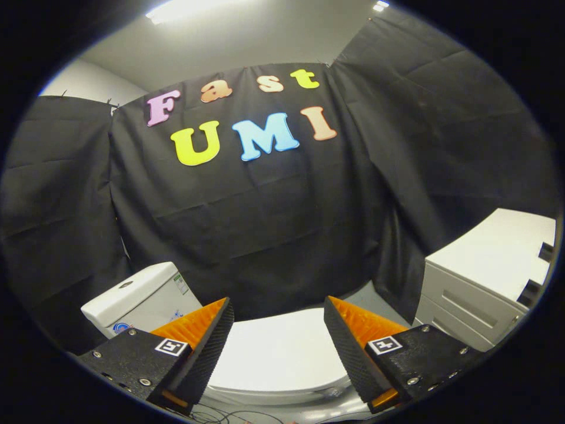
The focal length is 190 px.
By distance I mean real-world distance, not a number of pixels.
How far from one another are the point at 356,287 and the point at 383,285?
218mm

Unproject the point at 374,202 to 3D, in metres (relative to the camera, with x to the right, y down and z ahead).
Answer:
(0.596, -0.070, 1.135)

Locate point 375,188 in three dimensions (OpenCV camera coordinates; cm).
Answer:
(59.9, -17.8, 110.8)

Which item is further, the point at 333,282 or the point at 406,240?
the point at 333,282

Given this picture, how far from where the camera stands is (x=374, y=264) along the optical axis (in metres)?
1.24

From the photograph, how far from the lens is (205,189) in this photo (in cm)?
104.9

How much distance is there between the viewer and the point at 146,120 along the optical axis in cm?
90.8

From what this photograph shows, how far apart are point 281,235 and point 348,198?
506 mm

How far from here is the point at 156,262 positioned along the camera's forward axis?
0.97 meters

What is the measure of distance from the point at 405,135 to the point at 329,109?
1.991 feet

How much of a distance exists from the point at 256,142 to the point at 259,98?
39.6cm

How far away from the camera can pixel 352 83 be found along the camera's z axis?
91.9 centimetres

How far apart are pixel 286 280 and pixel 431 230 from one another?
3.047 feet

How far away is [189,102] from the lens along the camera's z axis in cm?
97.3

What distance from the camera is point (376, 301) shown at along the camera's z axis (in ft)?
3.37

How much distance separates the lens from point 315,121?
1.11m

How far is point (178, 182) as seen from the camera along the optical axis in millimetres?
1003

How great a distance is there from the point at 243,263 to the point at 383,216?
0.96 m

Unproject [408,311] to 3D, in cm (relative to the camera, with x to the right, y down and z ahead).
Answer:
(75.6, 67.8, 78.7)
